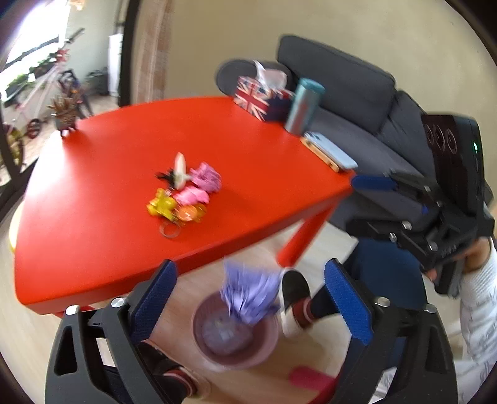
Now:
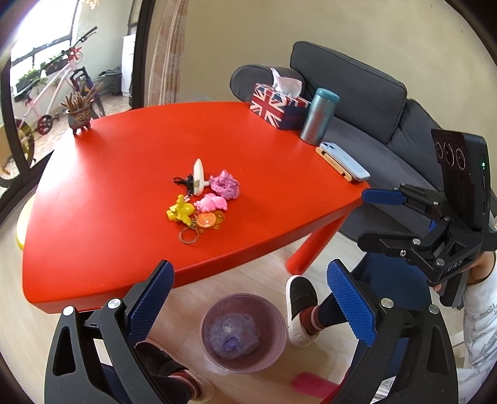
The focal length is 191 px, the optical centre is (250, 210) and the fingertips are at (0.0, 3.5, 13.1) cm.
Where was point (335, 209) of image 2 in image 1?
[321, 199]
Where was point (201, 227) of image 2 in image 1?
[183, 221]
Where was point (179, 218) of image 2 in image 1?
[160, 212]
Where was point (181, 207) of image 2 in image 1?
[162, 201]
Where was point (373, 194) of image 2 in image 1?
[363, 180]
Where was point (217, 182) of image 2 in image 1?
[198, 176]
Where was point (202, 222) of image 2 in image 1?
[184, 216]
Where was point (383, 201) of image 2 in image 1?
[373, 187]
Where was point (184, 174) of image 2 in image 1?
[166, 169]
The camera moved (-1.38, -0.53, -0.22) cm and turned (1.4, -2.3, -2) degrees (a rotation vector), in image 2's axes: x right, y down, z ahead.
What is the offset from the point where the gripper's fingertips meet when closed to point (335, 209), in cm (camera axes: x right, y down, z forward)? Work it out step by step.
Match in image 1: (321, 199)
Lens distortion: small
With the camera's turn undone = (321, 199) rotated by (-1.4, 2.3, 2) degrees = (330, 206)
Parallax in x = 330 − 335 = -5 px, too small to triangulate
Depth by eye ≈ 32.6 cm
Right of the camera ≈ 15.4 cm
Down from the camera ≈ -0.1 cm
From the fingertips = (right, down, depth) − fingertips = (15.4, -0.1, 32.6) − (0.0, 3.5, 13.1) = (15.4, -3.6, 19.5) cm
Between the fingers? no
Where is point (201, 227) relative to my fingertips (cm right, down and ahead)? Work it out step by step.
Match in image 1: (183, 221)
Lens distortion: too large to triangulate
Depth by eye ≈ 22.9 cm
Right of the camera = (x − centre x) × depth / focal length = (201 − 250) × 22.9 / 191 = -5.9 cm
Down from the camera = (y − centre y) × depth / focal length = (227 − 210) × 22.9 / 191 = 2.0 cm
From the fingertips = (right, down, depth) − fingertips = (-5.9, 2.0, 22.9) − (0.0, 3.5, 13.1) = (-5.9, -1.5, 9.8) cm
Between the fingers? no
